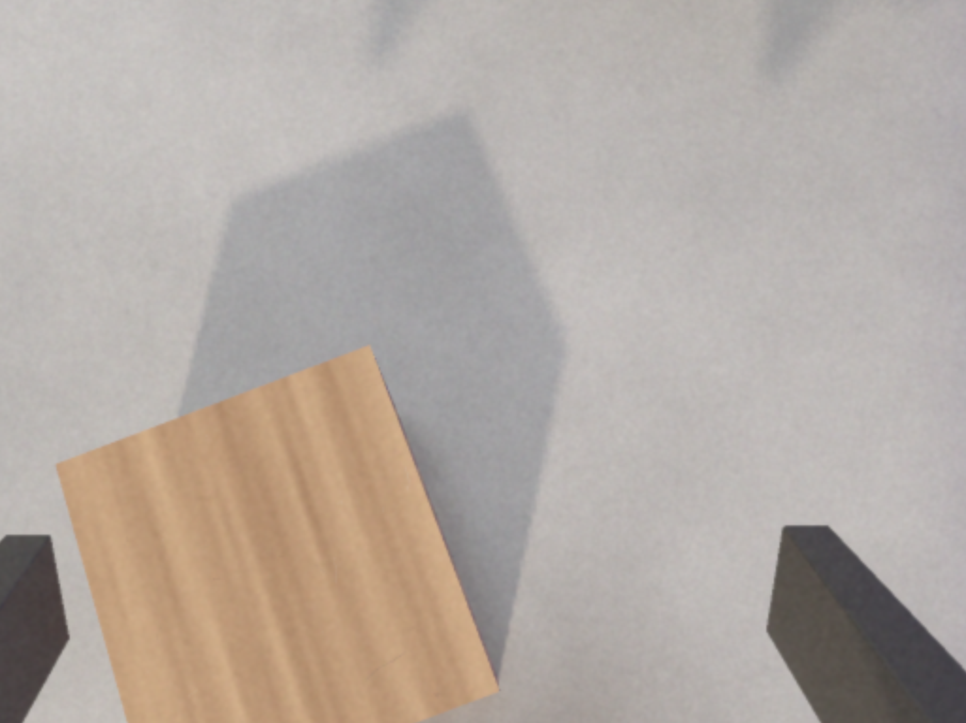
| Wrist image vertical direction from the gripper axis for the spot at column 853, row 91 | Up |
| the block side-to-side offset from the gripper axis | 2.5cm to the left |
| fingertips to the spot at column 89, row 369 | 14.5cm |
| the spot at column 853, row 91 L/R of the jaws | Right |
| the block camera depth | 16.7cm |
